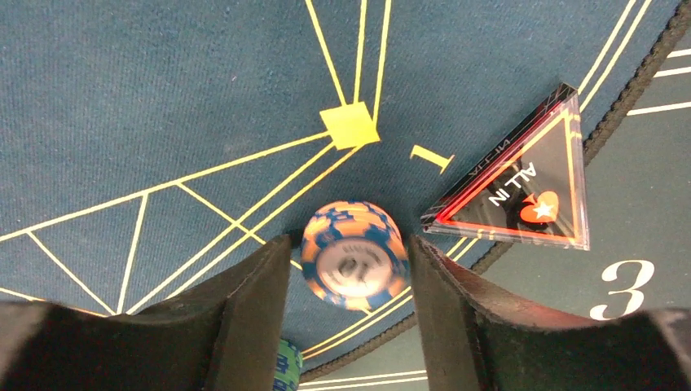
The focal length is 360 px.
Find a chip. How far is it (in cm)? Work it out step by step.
Pixel: (356, 270)
Endpoints: (354, 201), (354, 309)
Apparent size = 309 - 201 = 108 px
Real size ≈ 4.3 cm
Depth = focal length * real size / apparent size = 360 * 4.3 / 108 = 14.3 cm
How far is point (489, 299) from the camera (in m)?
0.082
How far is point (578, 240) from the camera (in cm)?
14.3
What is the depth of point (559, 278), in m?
0.173
